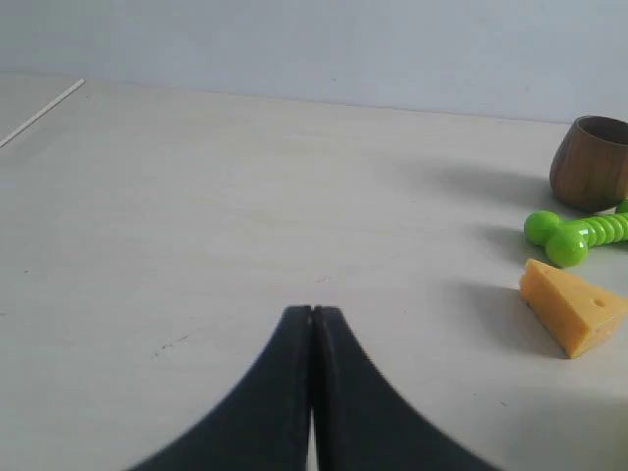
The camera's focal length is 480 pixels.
front-most of the spot at [94, 180], the cheese wedge - the cheese wedge
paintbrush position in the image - not found
